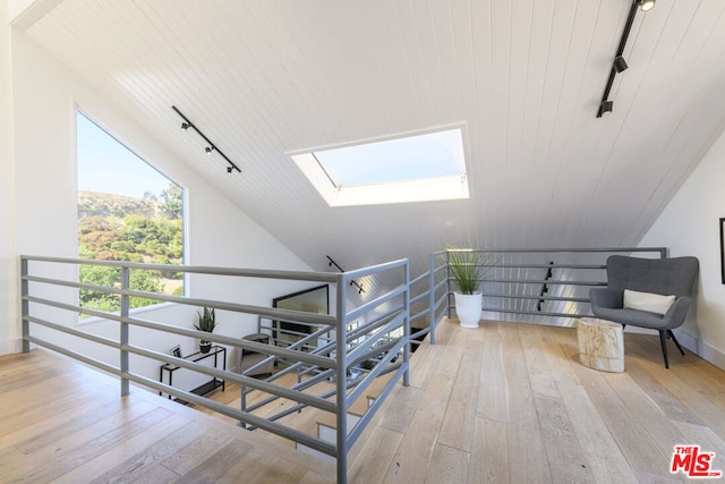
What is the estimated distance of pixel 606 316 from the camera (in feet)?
8.53

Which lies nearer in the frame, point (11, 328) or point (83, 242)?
point (11, 328)

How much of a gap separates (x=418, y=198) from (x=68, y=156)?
3725mm

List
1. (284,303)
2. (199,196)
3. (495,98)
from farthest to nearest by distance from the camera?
(284,303), (199,196), (495,98)

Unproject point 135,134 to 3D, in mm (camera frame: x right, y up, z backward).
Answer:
(-2698, 1278, -3537)

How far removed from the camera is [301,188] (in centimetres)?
400

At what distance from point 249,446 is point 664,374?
2793mm

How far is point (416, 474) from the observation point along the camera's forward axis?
1.25 meters

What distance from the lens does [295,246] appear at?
5680 mm

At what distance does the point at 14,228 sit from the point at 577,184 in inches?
206

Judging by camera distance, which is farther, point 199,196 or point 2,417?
point 199,196

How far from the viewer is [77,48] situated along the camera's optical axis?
9.09 feet

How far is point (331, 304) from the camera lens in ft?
21.7

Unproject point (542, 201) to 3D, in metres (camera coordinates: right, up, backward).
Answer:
(2.01, 0.46, -3.33)

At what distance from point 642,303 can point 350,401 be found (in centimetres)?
287

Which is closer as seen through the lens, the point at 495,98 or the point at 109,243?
the point at 495,98

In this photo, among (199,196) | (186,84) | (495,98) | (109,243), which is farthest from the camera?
(199,196)

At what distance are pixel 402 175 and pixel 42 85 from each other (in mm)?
3741

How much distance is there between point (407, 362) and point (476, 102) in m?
2.07

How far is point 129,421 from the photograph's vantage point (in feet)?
5.26

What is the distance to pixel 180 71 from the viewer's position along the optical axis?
8.80 ft

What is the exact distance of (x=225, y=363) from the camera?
429 centimetres

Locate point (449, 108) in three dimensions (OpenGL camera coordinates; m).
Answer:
(0.73, 1.12, -2.49)
